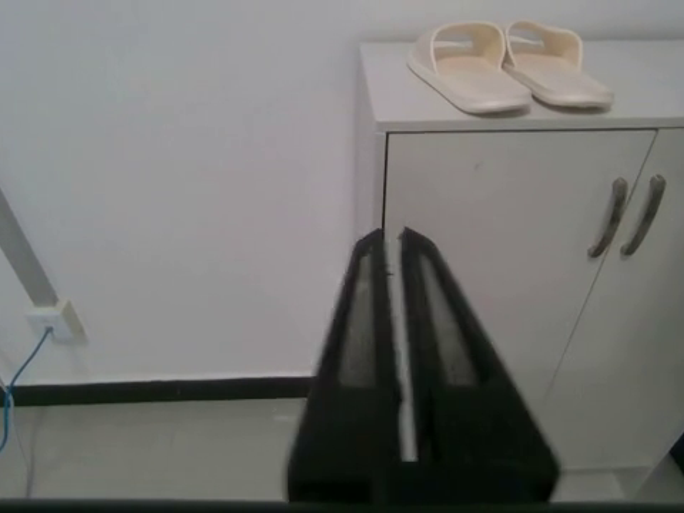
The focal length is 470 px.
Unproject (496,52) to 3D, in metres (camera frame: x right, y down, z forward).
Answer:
(0.177, -0.236, 0.532)

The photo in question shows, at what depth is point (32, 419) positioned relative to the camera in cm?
109.8

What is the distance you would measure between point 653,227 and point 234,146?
618 millimetres

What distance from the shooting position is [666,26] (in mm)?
717

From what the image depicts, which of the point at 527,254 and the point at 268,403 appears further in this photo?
the point at 268,403

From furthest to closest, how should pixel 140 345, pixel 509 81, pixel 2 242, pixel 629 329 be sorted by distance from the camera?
pixel 140 345 > pixel 2 242 > pixel 629 329 > pixel 509 81

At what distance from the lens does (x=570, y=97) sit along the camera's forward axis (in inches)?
17.78

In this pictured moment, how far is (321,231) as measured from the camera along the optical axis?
880mm

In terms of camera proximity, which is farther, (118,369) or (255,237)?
(118,369)

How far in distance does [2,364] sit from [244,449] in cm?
57.6

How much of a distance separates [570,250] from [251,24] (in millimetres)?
539

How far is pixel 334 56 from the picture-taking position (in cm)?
70.6

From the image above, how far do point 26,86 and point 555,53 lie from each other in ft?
2.471

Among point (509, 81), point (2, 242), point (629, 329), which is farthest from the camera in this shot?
point (2, 242)

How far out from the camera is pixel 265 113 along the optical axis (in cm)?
75.0

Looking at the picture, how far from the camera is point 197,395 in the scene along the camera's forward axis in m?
1.121

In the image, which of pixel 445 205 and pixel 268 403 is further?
pixel 268 403

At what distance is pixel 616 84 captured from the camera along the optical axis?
541mm

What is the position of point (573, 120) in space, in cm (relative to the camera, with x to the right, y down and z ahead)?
(23.0, -13.6, 45.6)

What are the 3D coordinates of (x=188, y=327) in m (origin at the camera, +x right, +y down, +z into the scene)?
(-0.333, 0.153, 1.008)

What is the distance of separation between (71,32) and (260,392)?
2.684 feet

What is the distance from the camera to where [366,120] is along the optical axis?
1.765 feet

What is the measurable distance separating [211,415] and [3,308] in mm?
494
